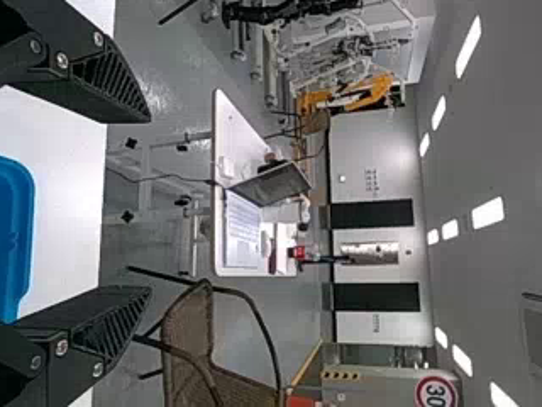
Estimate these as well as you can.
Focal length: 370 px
The spot at pixel <466, 163> — depth in centimetres? Digits only. -> 540
I wonder if the spot at pixel <508, 204> is further away from the camera than the spot at pixel <199, 44>. Yes or no? -> yes
What's the camera depth reading for the spot at pixel <136, 214> in centimetres? Digits only. -> 126
If I drew a straight line from the spot at pixel <136, 214> to the spot at pixel <508, 204>, how long would it be in centimetres? Digits only. -> 417
